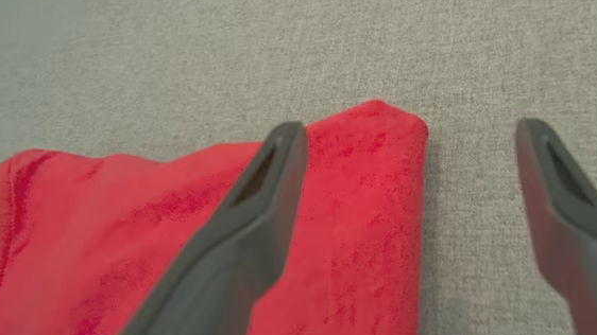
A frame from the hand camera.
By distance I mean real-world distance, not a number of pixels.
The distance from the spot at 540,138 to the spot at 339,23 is 18 centimeters.
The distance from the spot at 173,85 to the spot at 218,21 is 5 centimeters.
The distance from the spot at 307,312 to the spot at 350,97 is 10 centimeters.
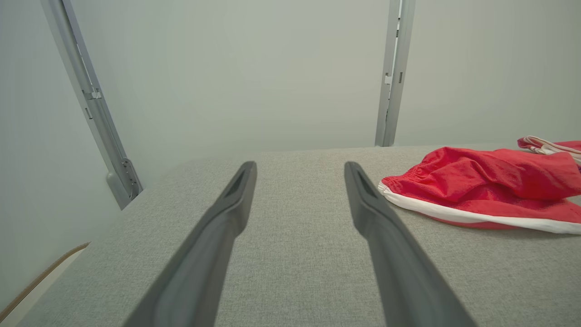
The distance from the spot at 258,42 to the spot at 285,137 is 33 centimeters.
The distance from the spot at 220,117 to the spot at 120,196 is 45 centimeters.
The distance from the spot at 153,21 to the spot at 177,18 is 8 centimeters.
